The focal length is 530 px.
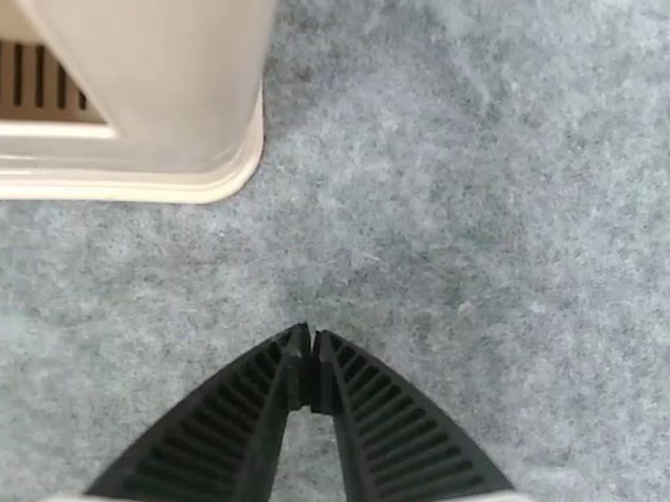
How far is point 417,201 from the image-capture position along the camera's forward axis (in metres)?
0.154

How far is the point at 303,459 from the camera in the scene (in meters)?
0.142

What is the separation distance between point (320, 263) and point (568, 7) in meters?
0.112

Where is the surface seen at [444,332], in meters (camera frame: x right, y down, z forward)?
(0.032, 0.024, 0.153)

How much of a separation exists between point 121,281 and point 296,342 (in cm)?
5.1

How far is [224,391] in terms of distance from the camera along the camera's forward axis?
10.4cm

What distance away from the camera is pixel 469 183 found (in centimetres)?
15.7

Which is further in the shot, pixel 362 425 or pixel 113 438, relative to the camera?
pixel 113 438

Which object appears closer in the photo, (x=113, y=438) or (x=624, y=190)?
(x=113, y=438)

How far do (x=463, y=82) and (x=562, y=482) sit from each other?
122 millimetres

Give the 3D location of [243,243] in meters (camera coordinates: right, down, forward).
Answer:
(-0.025, -0.002, 0.145)

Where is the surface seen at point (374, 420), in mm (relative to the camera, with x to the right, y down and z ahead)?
(7, 31, 97)

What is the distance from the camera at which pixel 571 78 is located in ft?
0.542

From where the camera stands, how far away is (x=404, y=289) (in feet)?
0.498

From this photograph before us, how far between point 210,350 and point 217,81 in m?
0.084

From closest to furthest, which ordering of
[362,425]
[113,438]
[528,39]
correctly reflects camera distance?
[362,425]
[113,438]
[528,39]

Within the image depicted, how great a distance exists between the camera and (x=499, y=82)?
0.527 ft

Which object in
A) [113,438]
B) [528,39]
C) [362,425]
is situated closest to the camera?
[362,425]

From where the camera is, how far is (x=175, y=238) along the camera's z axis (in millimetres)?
142

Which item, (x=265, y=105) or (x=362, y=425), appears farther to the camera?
(x=265, y=105)

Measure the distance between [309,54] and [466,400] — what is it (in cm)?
10.9

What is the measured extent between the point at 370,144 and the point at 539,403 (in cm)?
9.1

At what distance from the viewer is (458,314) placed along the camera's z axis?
0.506ft
